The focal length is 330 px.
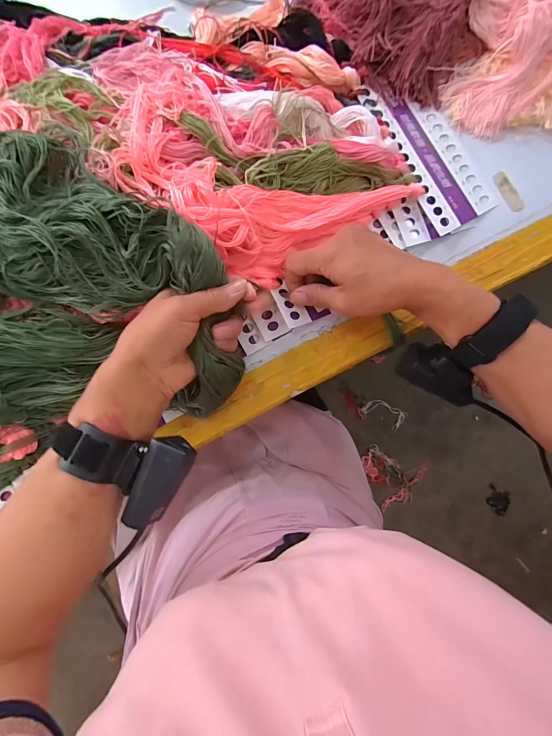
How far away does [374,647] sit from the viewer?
0.169 metres

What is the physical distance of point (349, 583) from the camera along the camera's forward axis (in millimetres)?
204

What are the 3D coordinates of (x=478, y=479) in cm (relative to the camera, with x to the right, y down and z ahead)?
(63.8, 35.2, 103.6)

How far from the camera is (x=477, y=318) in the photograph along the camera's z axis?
0.253m

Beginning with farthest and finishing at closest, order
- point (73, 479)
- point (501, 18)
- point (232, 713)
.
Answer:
point (501, 18) > point (73, 479) > point (232, 713)

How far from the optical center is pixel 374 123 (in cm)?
32.9

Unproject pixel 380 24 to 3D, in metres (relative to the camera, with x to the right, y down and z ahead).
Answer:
(0.106, -0.348, 0.333)

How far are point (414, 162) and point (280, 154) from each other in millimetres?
149

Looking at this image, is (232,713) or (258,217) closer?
(232,713)

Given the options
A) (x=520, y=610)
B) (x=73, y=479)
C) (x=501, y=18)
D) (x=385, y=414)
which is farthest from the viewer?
(x=385, y=414)

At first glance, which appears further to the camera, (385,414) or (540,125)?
(385,414)

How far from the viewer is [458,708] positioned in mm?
144

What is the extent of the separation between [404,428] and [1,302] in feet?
3.291

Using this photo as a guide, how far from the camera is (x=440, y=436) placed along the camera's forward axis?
1.036 m

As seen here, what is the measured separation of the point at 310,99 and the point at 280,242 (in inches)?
5.53

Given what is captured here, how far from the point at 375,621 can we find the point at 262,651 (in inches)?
2.48

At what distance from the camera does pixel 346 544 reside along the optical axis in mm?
235

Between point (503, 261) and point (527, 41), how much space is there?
214 mm

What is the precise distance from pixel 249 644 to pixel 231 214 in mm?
304

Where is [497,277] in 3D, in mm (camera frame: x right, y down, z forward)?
(237, -96, 351)

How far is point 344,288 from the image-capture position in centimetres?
28.3

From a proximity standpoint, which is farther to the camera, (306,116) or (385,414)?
(385,414)

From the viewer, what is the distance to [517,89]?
0.349 meters
